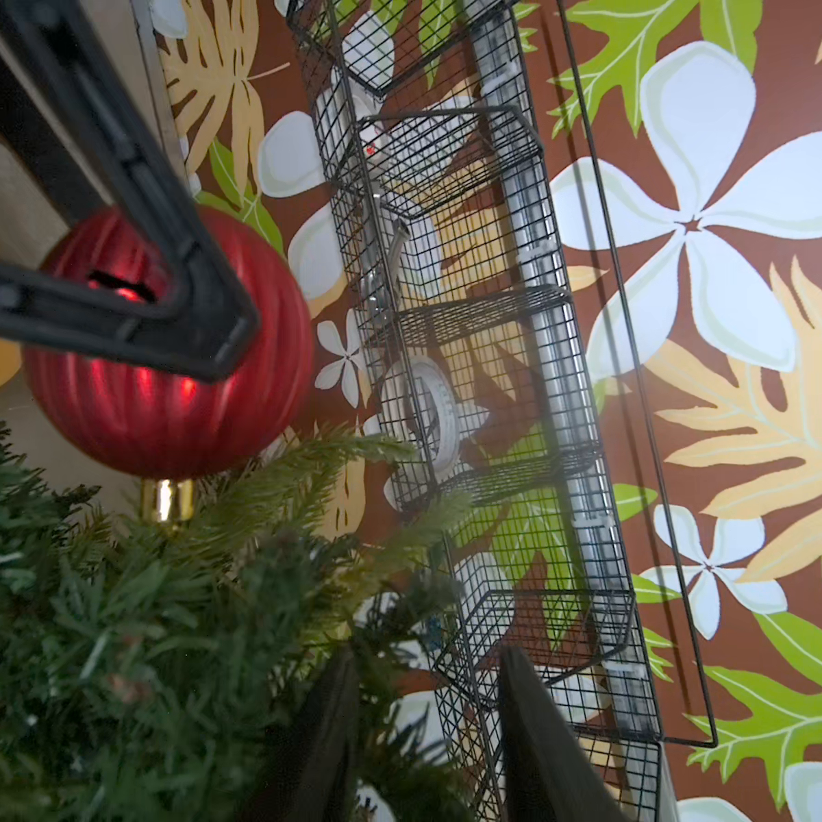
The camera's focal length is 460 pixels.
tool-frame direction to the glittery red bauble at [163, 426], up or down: up
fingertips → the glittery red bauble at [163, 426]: 7 cm
